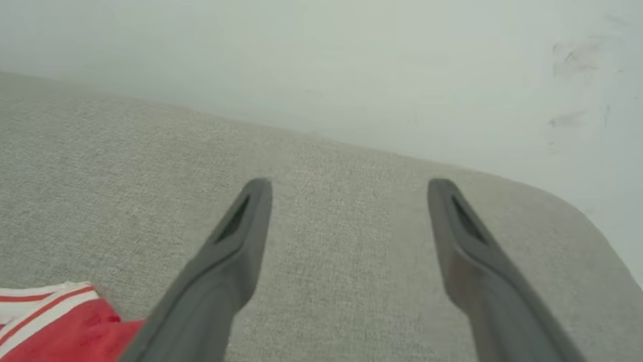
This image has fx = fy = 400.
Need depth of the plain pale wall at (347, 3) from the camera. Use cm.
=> 50.0
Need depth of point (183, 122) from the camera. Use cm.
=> 40.8
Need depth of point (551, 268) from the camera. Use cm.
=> 32.1
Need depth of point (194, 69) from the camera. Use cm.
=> 58.3
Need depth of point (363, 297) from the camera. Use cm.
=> 25.8
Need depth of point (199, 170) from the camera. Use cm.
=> 33.5
